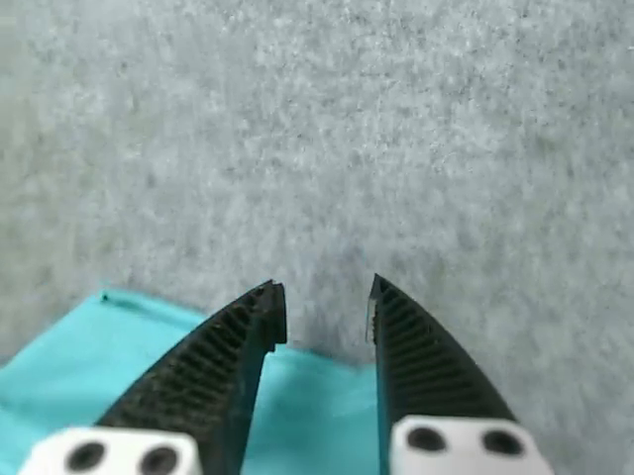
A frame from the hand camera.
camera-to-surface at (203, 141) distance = 6 inches
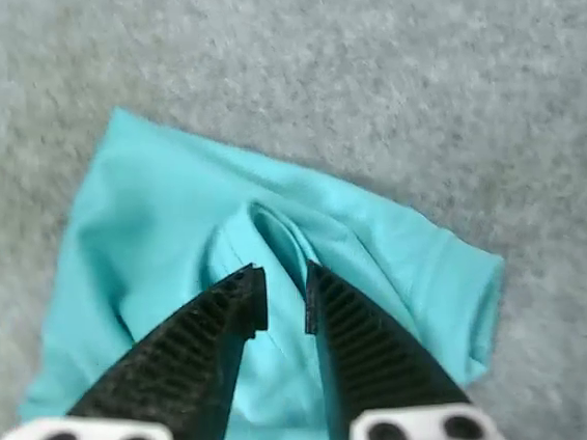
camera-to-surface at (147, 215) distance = 8 inches
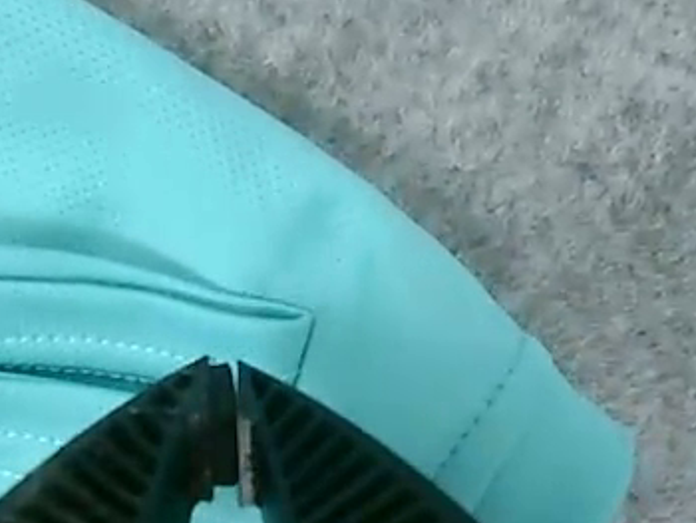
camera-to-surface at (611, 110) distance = 6 inches
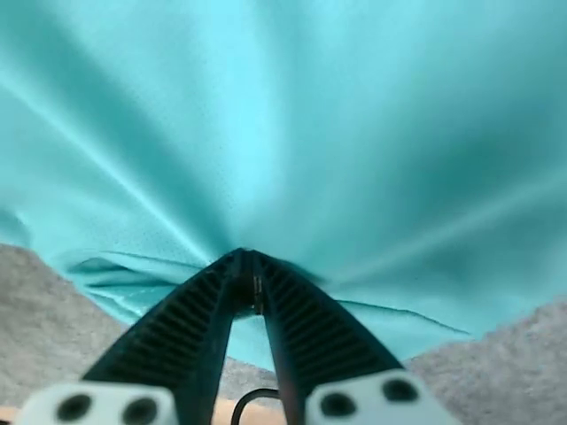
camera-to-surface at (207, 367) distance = 4 inches
